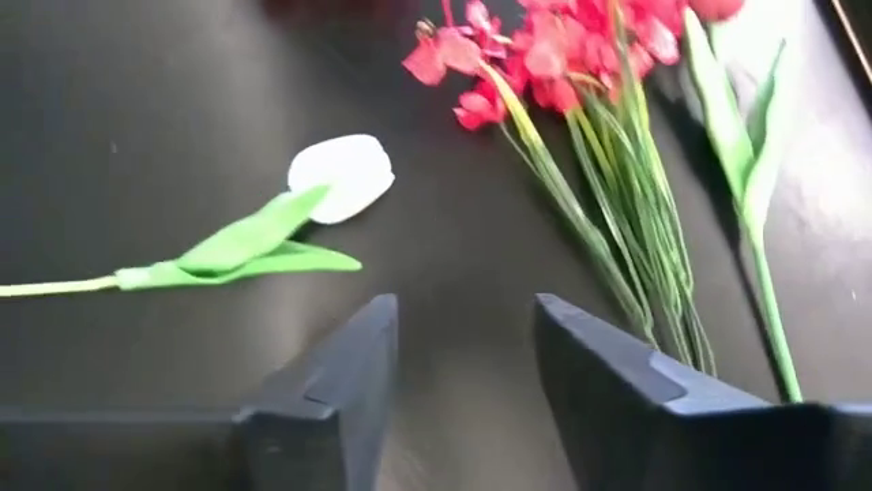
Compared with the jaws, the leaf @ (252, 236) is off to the left.
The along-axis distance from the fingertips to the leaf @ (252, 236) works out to 3.2 inches.
